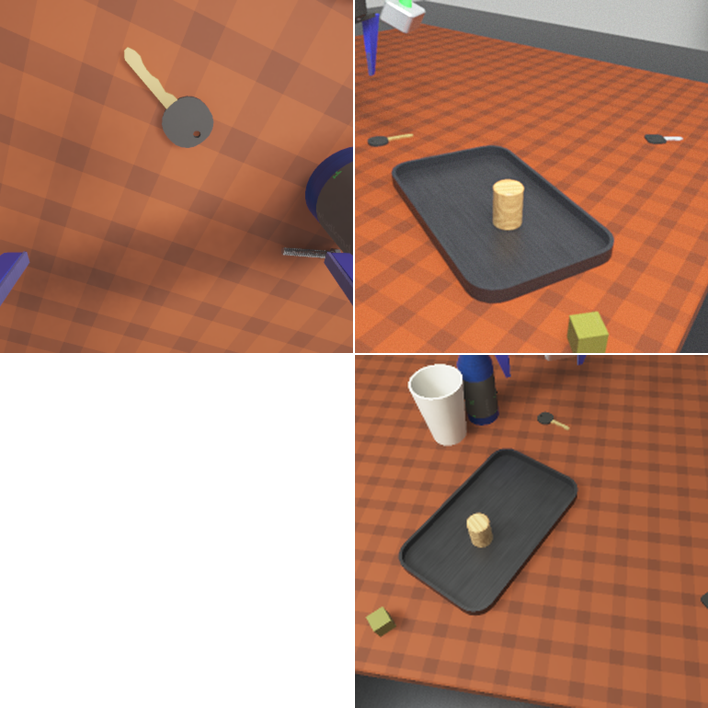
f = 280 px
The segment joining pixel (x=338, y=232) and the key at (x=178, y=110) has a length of 9.8 cm.
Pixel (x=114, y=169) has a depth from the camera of 16.3 cm.
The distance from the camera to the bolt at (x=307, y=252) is 18.3 cm.
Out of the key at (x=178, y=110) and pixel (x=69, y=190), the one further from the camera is pixel (x=69, y=190).
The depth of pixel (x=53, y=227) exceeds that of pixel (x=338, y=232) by 4.3 cm.
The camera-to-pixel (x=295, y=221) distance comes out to 17.9 cm.
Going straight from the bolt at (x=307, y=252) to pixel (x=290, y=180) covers 5.2 cm.
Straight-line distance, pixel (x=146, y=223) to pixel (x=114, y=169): 4.0 cm.
